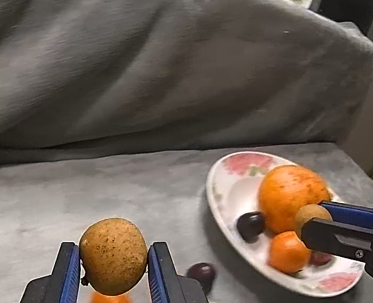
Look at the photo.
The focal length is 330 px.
1. what depth is the surface at <195, 181> at
Use a full sentence.
The depth of the surface at <195, 181> is 12.9 inches.
2. does the camera sit more than 20 inches from the bunched grey blanket at pixel <14, 55>
No.
3. The surface at <320, 175>: how much farther than the brown round fruit at pixel <113, 254>? Use a full sentence.
The distance from the camera to the surface at <320, 175> exceeds that to the brown round fruit at pixel <113, 254> by 12.7 inches.
4. What is the distance between the bunched grey blanket at pixel <14, 55> and the surface at <260, 253>, measured point to point? Use a full sentence.
The distance from the bunched grey blanket at pixel <14, 55> to the surface at <260, 253> is 10.3 inches.
5. For this image, is the camera closer to the surface at <175, 167> or not, when compared with the dark fruit at pixel <200, 270>?
No.
6. Given 30 inches, is the surface at <41, 146> nearer the camera than that?
Yes.
